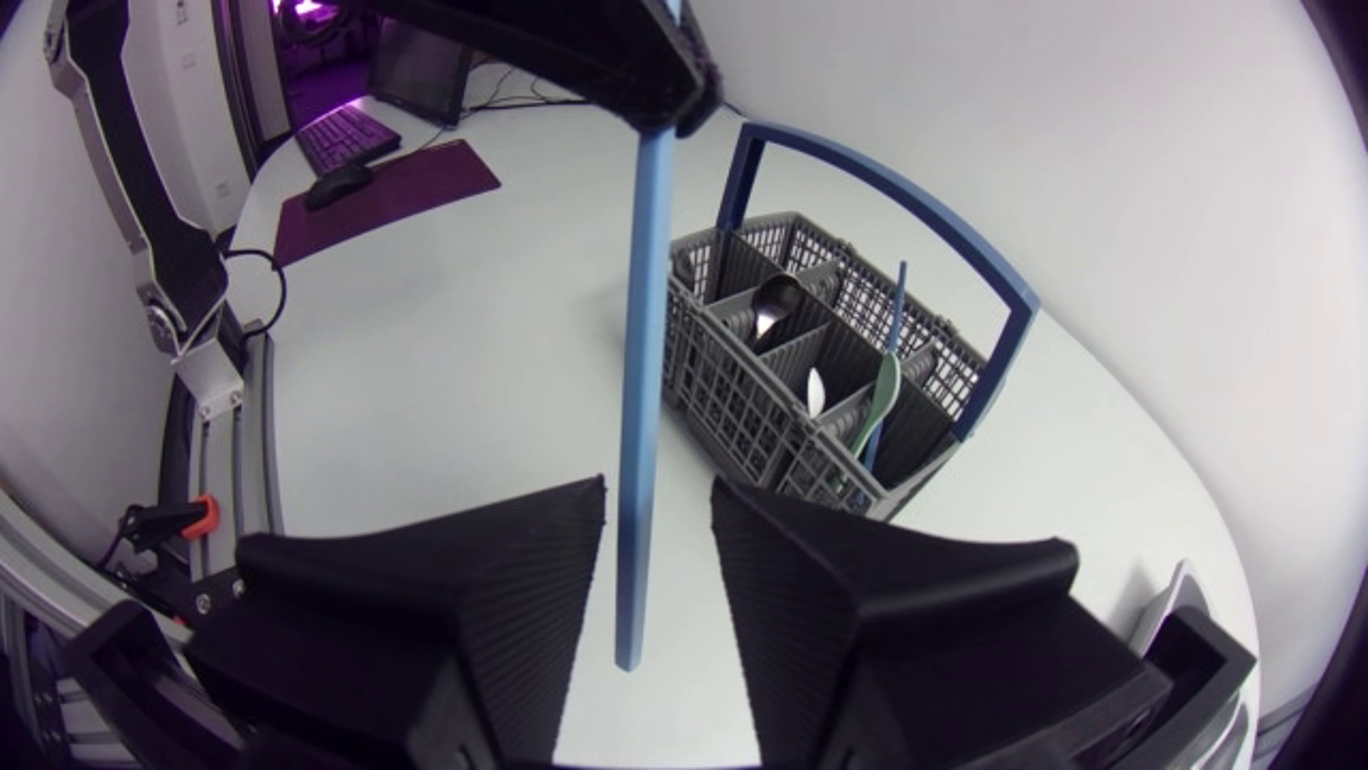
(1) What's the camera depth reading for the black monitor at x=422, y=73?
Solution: 81.9 centimetres
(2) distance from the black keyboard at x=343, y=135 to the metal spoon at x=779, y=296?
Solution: 96.3 centimetres
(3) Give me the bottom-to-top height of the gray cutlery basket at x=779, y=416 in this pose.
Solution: 12.8 centimetres
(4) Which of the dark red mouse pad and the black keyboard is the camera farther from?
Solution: the black keyboard
